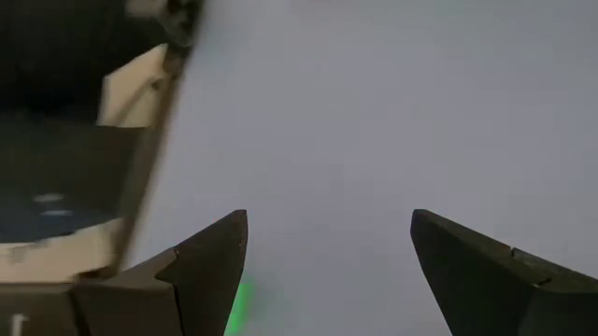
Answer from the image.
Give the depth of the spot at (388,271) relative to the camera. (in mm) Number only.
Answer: 212
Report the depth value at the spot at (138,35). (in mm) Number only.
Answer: 236
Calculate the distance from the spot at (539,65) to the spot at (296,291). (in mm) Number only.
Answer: 252
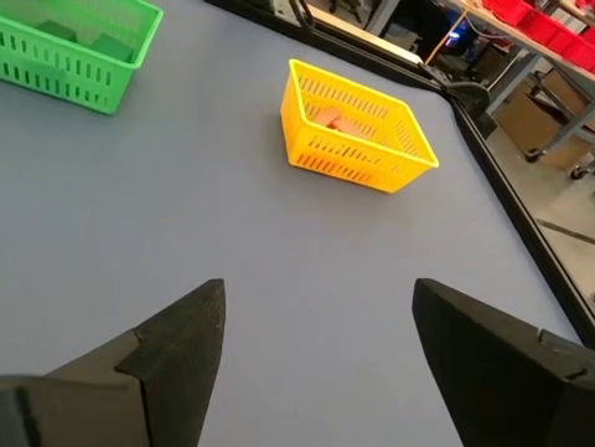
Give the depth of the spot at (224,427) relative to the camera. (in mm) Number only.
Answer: 208
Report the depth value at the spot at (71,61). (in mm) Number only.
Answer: 270
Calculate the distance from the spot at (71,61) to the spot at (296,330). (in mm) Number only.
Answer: 241
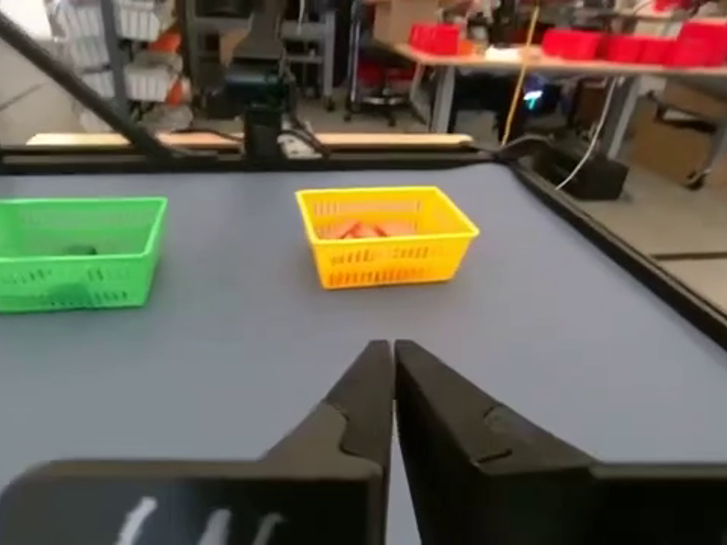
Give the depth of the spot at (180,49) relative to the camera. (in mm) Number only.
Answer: 3256
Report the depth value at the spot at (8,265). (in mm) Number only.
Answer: 345
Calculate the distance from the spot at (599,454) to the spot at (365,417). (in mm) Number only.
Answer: 300
